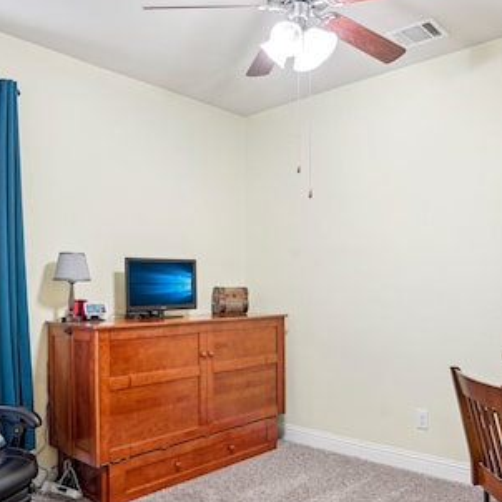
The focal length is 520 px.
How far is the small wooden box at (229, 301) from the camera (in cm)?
364.5
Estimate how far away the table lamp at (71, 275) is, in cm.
291.2
